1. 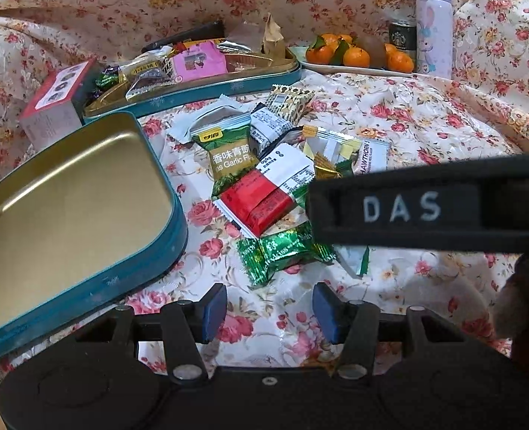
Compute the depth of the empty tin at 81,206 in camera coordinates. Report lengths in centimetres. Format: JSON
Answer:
{"estimate_cm": 22.9}
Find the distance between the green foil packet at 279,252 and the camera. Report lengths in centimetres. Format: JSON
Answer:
{"estimate_cm": 17.2}
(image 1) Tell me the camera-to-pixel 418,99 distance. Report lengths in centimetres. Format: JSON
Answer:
{"estimate_cm": 31.0}
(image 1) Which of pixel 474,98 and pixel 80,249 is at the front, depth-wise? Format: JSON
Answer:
{"estimate": "pixel 80,249"}
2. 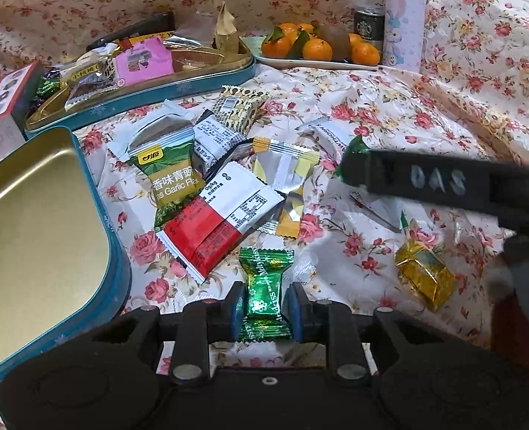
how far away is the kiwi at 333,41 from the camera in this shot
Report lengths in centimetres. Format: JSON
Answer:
{"estimate_cm": 33.4}
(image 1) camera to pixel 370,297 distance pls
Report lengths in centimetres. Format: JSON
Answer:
{"estimate_cm": 16.0}
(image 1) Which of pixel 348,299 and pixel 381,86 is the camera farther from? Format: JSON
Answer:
{"estimate": "pixel 381,86"}
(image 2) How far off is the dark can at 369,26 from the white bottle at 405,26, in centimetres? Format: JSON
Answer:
{"estimate_cm": 6.5}
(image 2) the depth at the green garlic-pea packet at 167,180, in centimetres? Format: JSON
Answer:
{"estimate_cm": 18.9}
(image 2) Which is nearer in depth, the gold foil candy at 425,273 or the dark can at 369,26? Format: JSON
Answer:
{"estimate": "gold foil candy"}
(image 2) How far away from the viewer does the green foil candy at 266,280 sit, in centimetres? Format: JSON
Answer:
{"estimate_cm": 15.0}
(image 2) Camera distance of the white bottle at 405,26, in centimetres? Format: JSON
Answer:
{"estimate_cm": 30.7}
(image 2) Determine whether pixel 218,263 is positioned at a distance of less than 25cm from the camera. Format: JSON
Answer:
{"estimate": true}
